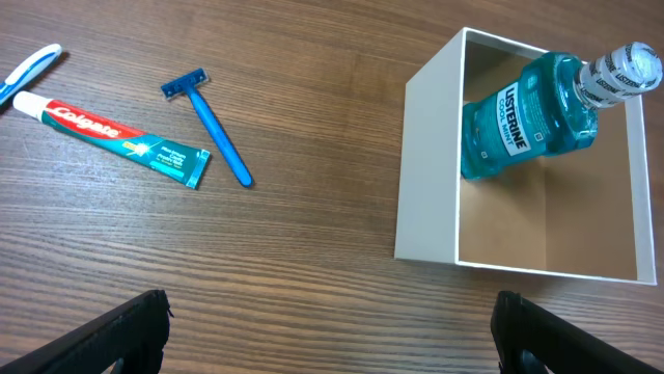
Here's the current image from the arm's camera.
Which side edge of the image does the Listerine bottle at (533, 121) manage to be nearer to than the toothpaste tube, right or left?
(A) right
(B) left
(A)
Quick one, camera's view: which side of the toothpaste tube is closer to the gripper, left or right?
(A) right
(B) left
(A)
